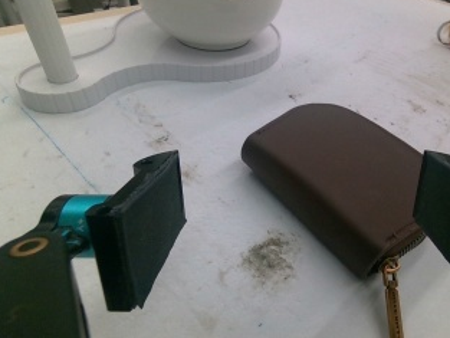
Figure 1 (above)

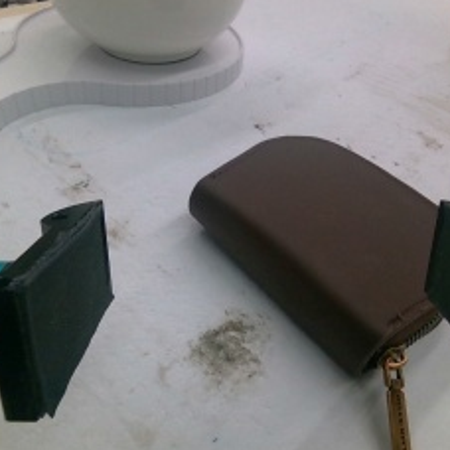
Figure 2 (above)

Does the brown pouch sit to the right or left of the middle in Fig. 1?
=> right
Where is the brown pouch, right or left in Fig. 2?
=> right
